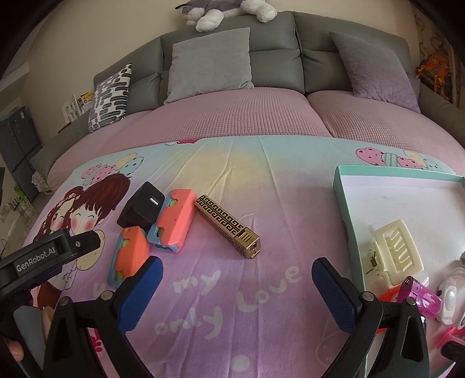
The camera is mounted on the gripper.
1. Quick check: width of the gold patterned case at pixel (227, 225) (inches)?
0.7 inches
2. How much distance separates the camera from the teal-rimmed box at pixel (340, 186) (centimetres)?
14.9 centimetres
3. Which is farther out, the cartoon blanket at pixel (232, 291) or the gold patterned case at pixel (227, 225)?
The gold patterned case
